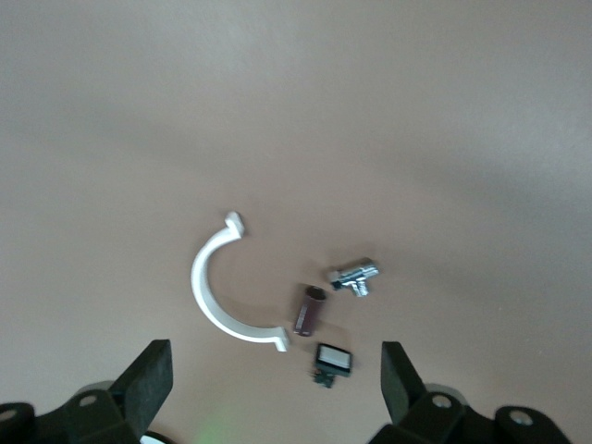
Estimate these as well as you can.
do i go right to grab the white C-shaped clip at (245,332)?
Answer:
No
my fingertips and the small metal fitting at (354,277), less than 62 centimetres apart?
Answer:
Yes
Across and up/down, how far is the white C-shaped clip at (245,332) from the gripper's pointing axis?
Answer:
Go 6.3 centimetres left and 11.2 centimetres down.
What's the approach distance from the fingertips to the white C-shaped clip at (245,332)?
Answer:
It's 31.8 centimetres.
